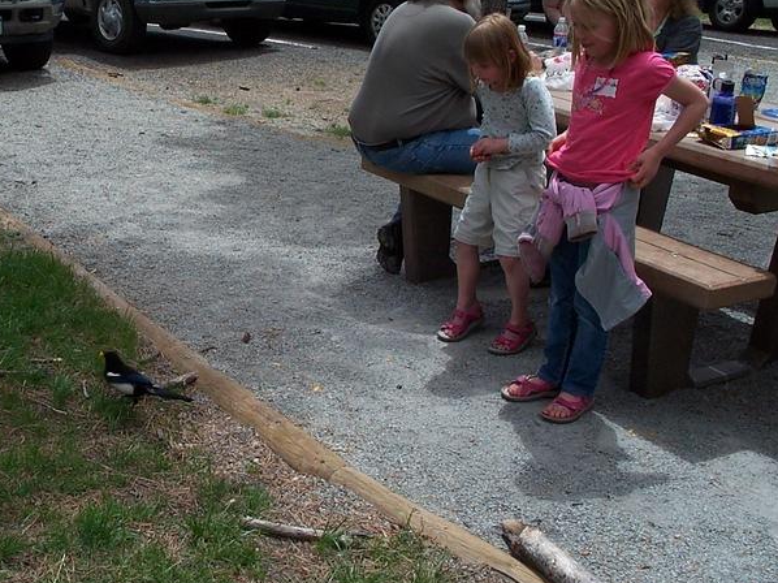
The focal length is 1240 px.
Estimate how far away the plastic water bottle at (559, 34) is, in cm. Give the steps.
Endpoints: (561, 17), (560, 52)
Actual size ≈ 21.8 cm
Size in the image = sqrt((561 - 560)^2 + (52 - 17)^2) = 35 px
Distance from the camera = focal length * actual size / size in the image = 1240 * 21.8 / 35 = 772.3 cm
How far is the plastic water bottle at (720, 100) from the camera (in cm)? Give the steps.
Endpoints: (727, 79), (720, 125)
Actual size ≈ 20.3 cm
Size in the image = sqrt((727 - 720)^2 + (125 - 79)^2) = 47 px
Distance from the camera = focal length * actual size / size in the image = 1240 * 20.3 / 47 = 535.6 cm
